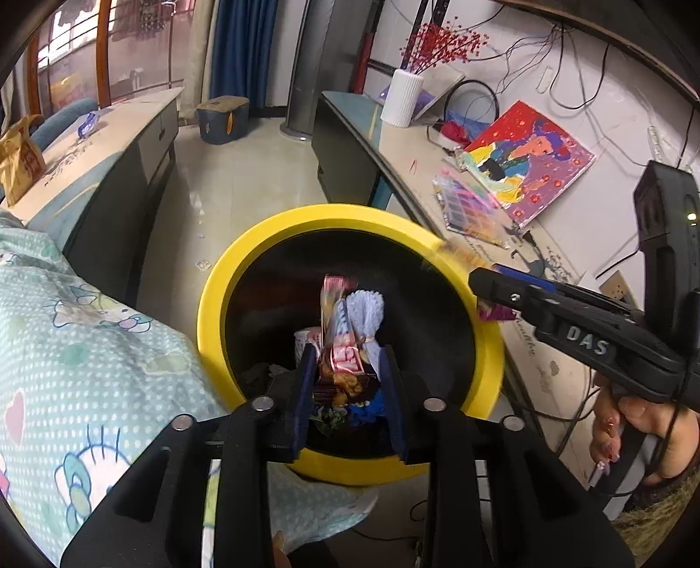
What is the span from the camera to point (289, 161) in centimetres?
128.6

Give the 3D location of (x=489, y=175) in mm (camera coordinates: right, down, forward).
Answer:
(371, -292, 591)

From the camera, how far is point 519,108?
51.5 cm

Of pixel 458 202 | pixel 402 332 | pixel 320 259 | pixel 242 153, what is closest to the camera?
pixel 320 259

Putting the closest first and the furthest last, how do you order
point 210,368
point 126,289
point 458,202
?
point 210,368 < point 458,202 < point 126,289

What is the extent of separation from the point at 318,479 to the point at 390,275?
249mm

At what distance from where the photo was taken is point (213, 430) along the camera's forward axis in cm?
6.8

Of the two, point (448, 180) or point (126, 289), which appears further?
point (126, 289)

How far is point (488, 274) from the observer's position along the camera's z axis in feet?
0.498

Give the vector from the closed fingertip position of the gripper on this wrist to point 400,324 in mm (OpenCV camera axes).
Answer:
(70, 15, 219)

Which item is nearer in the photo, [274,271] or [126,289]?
[274,271]

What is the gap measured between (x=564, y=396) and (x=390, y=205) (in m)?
0.528

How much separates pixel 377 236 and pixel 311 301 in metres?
0.126

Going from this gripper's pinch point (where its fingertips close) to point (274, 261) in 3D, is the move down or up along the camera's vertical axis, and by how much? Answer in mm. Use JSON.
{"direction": "up", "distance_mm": 61}

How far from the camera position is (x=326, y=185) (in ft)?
3.401

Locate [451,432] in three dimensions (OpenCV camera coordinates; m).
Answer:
(0.028, 0.040, 0.062)

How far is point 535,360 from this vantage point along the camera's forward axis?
32.0cm

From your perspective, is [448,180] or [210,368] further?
[448,180]

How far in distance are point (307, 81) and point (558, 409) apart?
1721 millimetres

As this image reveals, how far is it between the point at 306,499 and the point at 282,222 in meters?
0.238

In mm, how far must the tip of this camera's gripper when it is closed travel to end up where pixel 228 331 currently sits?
120

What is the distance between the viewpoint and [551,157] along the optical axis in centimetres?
45.9

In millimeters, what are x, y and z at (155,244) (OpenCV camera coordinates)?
(-720, -161, 806)

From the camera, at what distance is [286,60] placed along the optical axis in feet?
4.254

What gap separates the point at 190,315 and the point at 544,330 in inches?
32.15

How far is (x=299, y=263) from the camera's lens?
29.9cm

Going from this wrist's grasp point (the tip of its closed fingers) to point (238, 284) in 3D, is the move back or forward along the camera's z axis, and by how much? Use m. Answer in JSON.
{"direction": "forward", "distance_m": 0.094}
